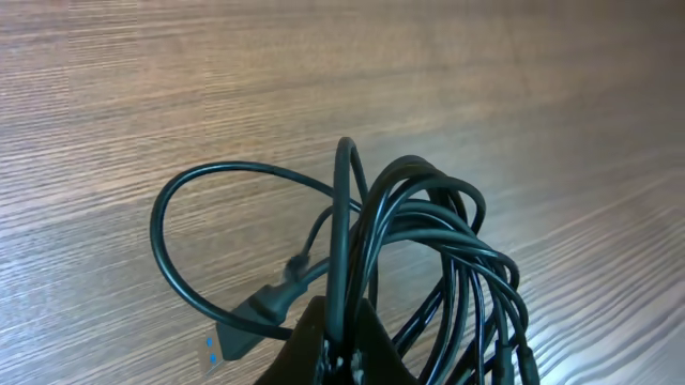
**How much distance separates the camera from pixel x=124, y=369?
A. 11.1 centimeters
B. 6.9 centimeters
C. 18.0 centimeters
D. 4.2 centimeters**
C

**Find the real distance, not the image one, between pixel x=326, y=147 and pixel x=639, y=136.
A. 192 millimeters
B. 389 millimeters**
B

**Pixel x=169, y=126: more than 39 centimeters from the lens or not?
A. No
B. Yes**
A

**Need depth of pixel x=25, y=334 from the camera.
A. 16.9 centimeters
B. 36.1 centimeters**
A

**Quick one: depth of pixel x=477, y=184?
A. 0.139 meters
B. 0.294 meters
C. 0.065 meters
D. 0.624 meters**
B

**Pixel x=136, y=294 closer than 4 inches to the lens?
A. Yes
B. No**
B

